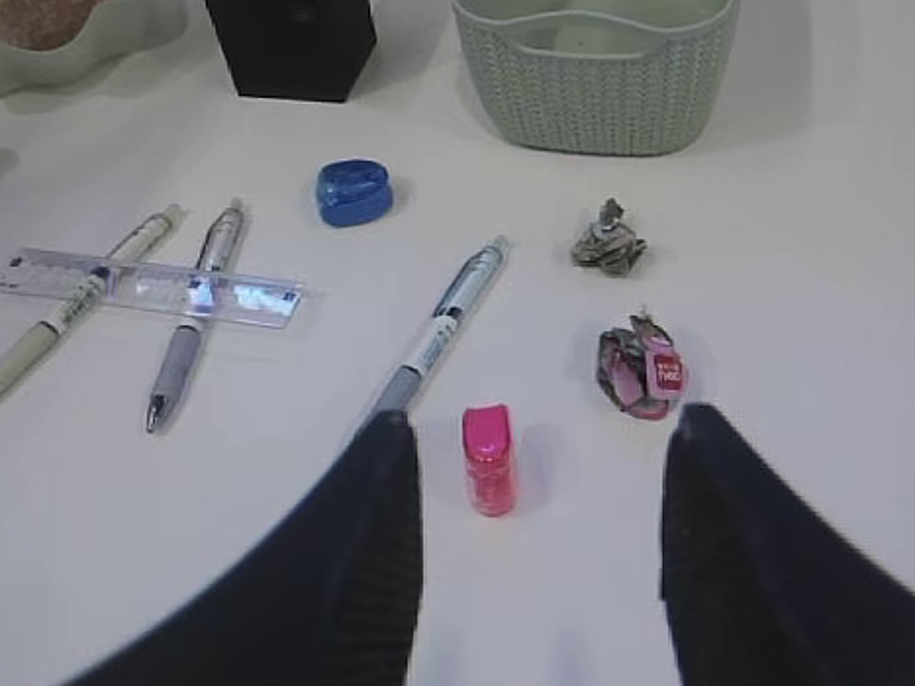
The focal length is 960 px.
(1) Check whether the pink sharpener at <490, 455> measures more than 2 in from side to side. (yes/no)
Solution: no
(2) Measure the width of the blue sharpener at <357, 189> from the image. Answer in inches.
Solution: 1.6 in, roughly.
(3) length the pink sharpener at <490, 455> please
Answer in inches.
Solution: around 1.8 in
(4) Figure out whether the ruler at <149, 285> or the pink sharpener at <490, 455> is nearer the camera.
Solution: Should be the pink sharpener.
